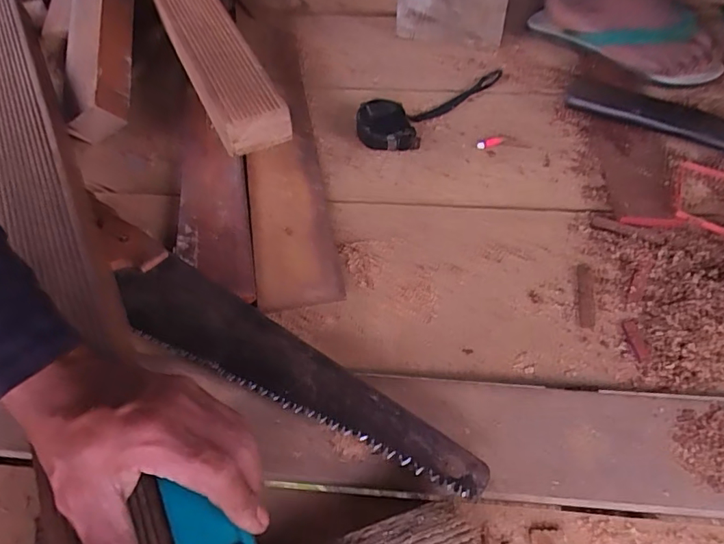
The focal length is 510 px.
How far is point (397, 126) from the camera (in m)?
0.60
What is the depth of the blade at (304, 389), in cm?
41.7
